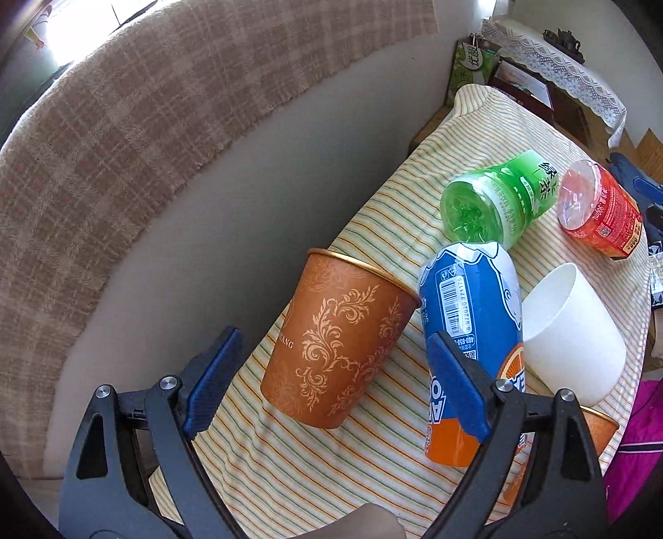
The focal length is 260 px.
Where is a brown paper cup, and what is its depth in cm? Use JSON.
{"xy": [348, 313], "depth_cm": 11.3}
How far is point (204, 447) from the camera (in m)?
0.138
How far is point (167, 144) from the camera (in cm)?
13.0
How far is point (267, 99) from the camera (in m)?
0.175
